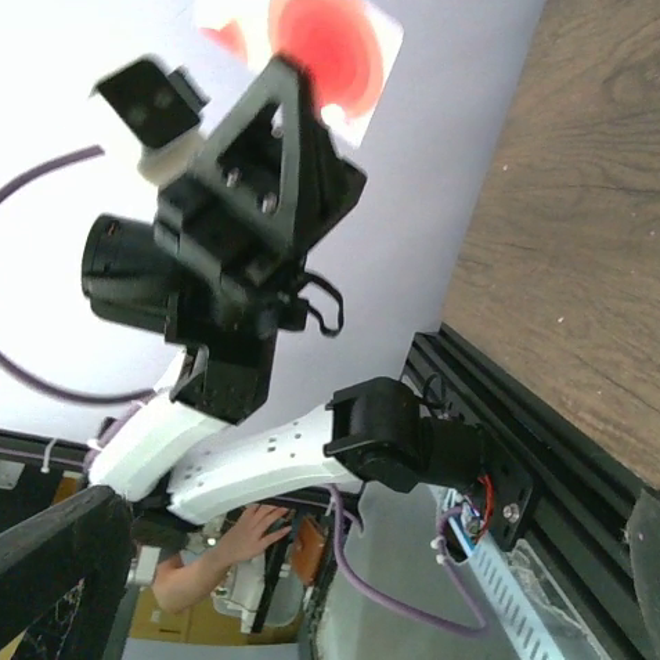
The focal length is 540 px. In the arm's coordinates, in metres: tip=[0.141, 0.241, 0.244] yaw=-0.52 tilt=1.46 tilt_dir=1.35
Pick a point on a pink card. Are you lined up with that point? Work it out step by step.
Pink card: pixel (339, 38)
Going straight down, the gripper lands: right of the picture
Offset right in the picture ~ 0.026 m, ignoring height (the point only appears left of the landing spot because of the viewpoint)
Offset up in the picture ~ 0.168 m
Picture right, in the arm's axes = (cos(yaw), sin(yaw)) = (cos(-0.52), sin(-0.52)) = (0.868, -0.497)
Picture up, in the arm's axes = (-sin(yaw), cos(yaw)) = (0.497, 0.868)
Move = offset right * picture right + offset up * picture up = 0.026 * (0.868, -0.497) + 0.168 * (0.497, 0.868) = (0.106, 0.133) m
New position = tip + move = (0.141, 0.241) + (0.106, 0.133) = (0.247, 0.374) m
Length of the move = sqrt(0.106**2 + 0.133**2) = 0.170 m
Lined up (within 0.02 m)? 0.170 >= 0.02, so no
